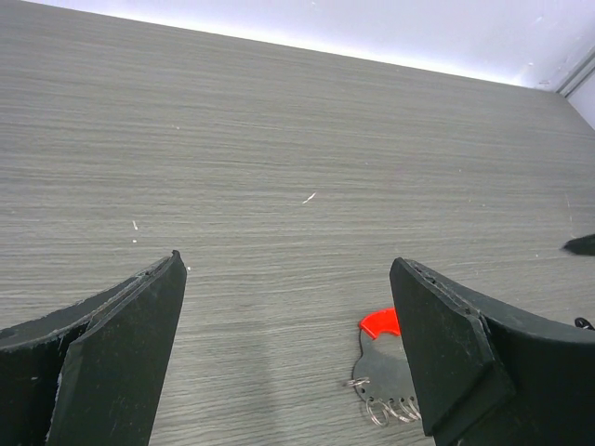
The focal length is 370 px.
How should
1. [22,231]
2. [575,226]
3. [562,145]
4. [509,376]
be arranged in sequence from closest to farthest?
[509,376], [22,231], [575,226], [562,145]

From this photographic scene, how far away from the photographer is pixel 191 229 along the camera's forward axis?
35.3 cm

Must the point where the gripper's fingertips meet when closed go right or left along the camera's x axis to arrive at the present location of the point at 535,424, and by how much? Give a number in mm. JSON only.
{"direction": "right", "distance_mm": 48}

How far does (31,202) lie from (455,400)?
1.214 ft

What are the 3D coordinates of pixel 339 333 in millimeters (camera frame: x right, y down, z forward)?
(38, 98, 331)

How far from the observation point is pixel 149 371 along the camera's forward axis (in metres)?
0.111

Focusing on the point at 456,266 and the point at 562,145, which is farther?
the point at 562,145

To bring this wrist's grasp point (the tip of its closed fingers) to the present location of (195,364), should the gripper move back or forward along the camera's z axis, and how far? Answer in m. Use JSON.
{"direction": "forward", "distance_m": 0.134}

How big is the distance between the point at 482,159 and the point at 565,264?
0.625ft

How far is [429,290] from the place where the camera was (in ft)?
0.363

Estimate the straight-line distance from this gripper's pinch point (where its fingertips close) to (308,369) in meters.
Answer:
0.186

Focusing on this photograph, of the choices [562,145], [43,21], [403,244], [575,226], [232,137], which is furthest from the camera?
[562,145]

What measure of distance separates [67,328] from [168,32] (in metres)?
0.573

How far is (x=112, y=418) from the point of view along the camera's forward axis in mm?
88

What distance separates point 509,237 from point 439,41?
0.415 m

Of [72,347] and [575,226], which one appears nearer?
[72,347]

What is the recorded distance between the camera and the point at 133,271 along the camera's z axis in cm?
31.3

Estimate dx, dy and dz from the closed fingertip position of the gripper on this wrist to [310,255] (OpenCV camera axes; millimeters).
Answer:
(15, 12, 223)

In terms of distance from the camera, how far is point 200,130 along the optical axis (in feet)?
1.427

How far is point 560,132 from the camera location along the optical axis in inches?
27.49

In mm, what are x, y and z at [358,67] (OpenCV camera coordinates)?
(104, -273, 629)

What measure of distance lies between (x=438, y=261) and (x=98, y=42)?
51.9 centimetres

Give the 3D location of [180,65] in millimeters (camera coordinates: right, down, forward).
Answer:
(-162, -220, 501)

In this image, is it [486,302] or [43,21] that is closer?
[486,302]

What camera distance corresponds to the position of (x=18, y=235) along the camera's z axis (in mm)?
305

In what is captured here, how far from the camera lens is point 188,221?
357 millimetres

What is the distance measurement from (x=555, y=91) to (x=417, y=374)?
0.948 metres
